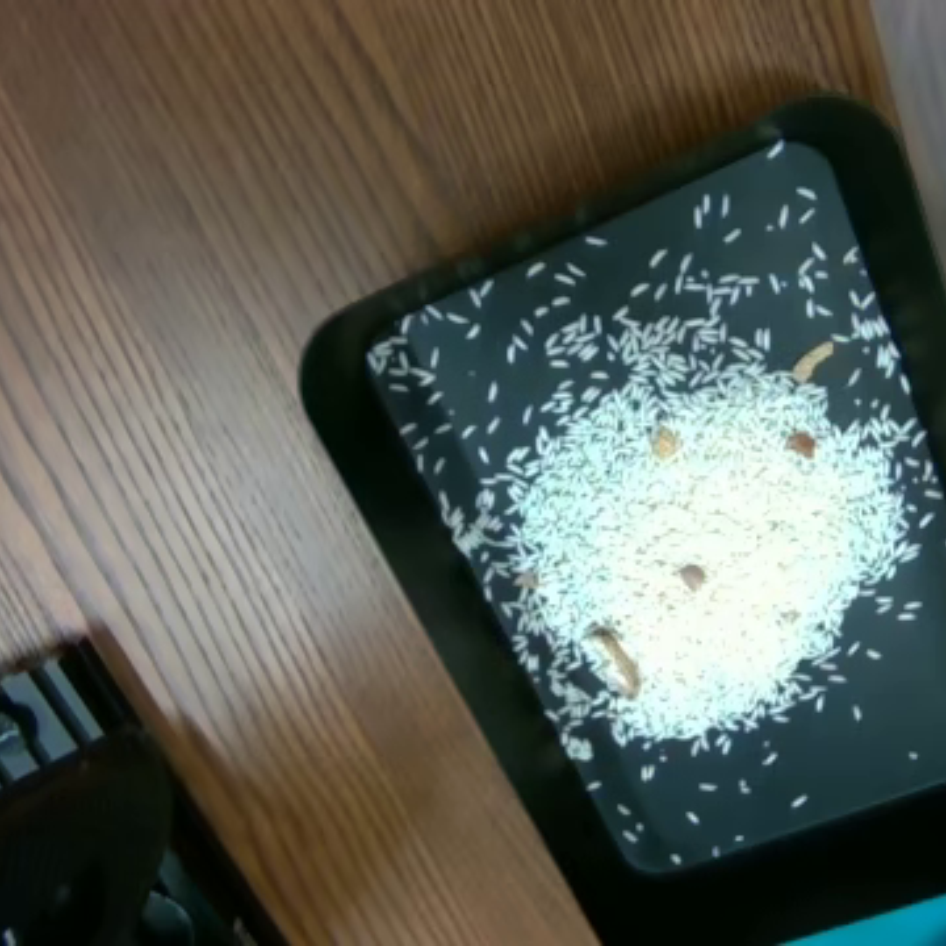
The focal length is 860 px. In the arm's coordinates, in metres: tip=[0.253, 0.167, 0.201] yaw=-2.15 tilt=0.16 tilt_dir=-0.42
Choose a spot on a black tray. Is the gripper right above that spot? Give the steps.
Black tray: at (886, 855)
Where the gripper would land: (592, 398)
Error right in the picture ≈ 0.117 m
Error up in the picture ≈ -0.175 m
Picture right, in the arm's axes = (cos(yaw), sin(yaw)) = (cos(-2.15), sin(-2.15)) = (-0.547, -0.837)
Picture up, in the arm's axes = (-sin(yaw), cos(yaw)) = (0.837, -0.547)
Move = error right × picture right + error up × picture up = 0.117 × (-0.547, -0.837) + (-0.175) × (0.837, -0.547) = (-0.210, -0.002) m
Target = tip + move = (0.253, 0.167) + (-0.210, -0.002) = (0.043, 0.165) m
Length of the move = √((-0.210)² + (-0.002)²) = 0.210 m
Lined up (within 0.02 m)? 0.210 ≥ 0.02, so no
